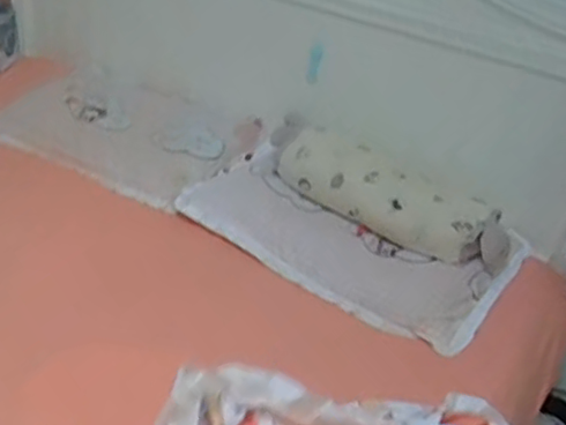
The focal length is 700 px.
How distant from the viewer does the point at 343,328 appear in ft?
5.556

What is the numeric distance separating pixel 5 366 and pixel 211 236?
574 millimetres

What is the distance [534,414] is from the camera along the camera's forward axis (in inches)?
77.78

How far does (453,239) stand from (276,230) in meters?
0.404

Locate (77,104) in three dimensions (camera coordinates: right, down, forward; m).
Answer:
(-0.608, -0.320, 2.045)

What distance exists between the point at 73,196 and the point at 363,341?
2.680 feet

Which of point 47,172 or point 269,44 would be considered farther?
point 269,44

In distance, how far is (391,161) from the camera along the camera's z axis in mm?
1739

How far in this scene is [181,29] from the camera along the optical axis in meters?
2.187

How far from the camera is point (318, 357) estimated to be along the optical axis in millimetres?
1719

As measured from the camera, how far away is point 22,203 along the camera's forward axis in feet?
5.769

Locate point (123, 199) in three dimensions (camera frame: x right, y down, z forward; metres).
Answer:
(-0.410, -0.034, 1.771)

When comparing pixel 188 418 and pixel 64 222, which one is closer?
pixel 188 418

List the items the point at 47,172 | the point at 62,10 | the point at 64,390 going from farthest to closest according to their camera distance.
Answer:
1. the point at 62,10
2. the point at 47,172
3. the point at 64,390

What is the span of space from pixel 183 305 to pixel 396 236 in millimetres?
541

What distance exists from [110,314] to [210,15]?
0.974 m

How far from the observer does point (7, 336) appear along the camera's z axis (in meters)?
1.615

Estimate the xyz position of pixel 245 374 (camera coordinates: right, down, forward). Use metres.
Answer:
(-0.044, 0.188, 0.810)

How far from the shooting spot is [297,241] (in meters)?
1.669

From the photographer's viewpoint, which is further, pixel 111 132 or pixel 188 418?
pixel 111 132

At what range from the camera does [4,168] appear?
186.1 cm

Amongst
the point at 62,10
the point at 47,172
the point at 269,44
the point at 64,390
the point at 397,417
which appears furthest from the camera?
the point at 62,10

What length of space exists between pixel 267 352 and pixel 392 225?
434mm
